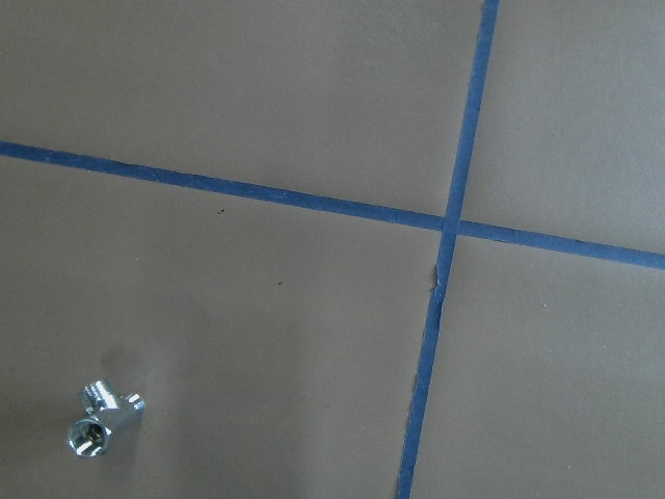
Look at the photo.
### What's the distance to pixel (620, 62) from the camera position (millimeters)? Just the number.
330

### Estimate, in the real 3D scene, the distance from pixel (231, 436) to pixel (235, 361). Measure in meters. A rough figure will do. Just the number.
0.05

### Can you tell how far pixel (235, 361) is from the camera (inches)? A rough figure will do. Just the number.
13

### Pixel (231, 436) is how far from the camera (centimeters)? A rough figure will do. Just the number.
34

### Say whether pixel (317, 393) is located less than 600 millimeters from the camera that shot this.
yes

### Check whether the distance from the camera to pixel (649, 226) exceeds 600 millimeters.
no

